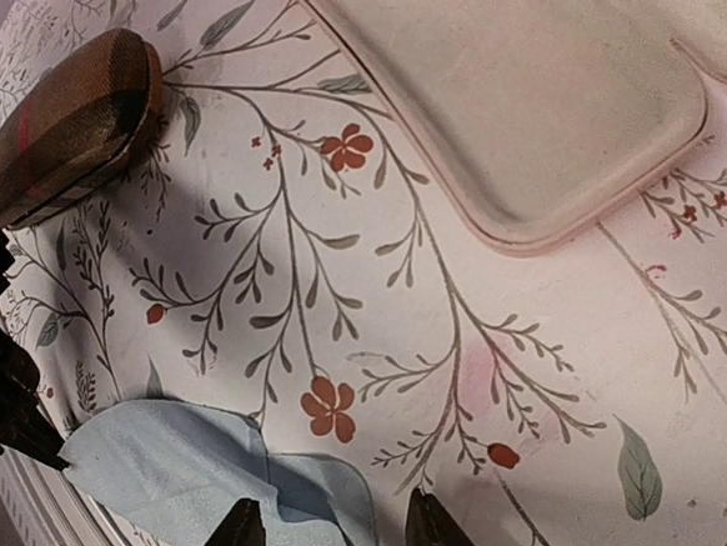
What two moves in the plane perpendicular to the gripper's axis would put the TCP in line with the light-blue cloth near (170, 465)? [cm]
Left by 5.8 cm, down by 2.6 cm.

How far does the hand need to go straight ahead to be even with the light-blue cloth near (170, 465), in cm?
Approximately 3.7 cm.

